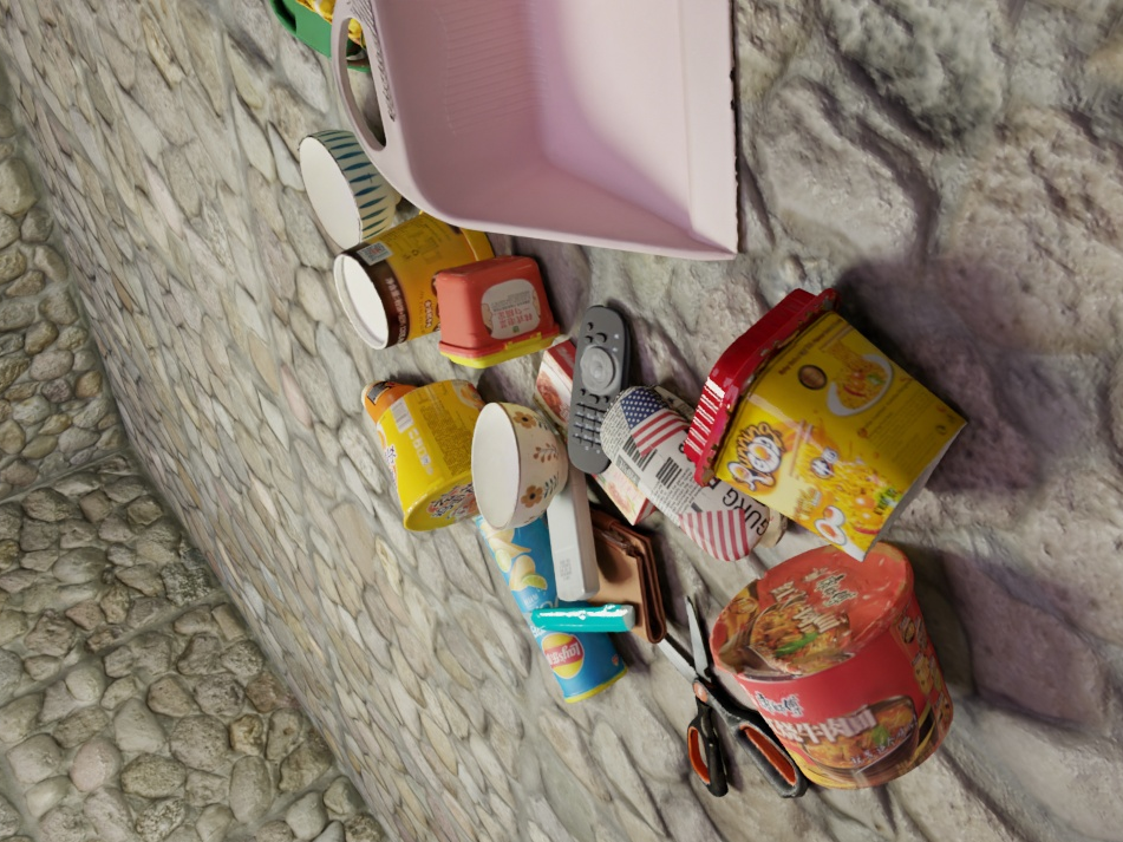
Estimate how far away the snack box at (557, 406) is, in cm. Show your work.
Edges: (546, 349), (634, 525)
Actual span across the view ≈ 16.7 cm
Apparent span = √((634 − 546)² + (525 − 349)²) = 197 px
Focal length ≈ 1080 px
Distance = focal length × actual span / apparent span = 1080 × 16.7 / 197 = 91.6 cm
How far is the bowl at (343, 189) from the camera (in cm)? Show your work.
Edges: (315, 132), (371, 237)
Actual span across the view ≈ 11.6 cm
Apparent span = √((371 − 315)² + (237 − 132)²) = 119 px
Distance = focal length × actual span / apparent span = 1080 × 11.6 / 119 = 105.3 cm
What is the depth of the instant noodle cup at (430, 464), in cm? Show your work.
Edges: (431, 382), (430, 530)
Actual span across the view ≈ 14.9 cm
Apparent span = √((431 − 430)² + (530 − 382)²) = 148 px
Distance = focal length × actual span / apparent span = 1080 × 14.9 / 148 = 108.7 cm
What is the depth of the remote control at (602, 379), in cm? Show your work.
Edges: (607, 306), (589, 474)
Actual span across the view ≈ 13.5 cm
Apparent span = √((607 − 589)² + (474 − 306)²) = 169 px
Distance = focal length × actual span / apparent span = 1080 × 13.5 / 169 = 86.3 cm
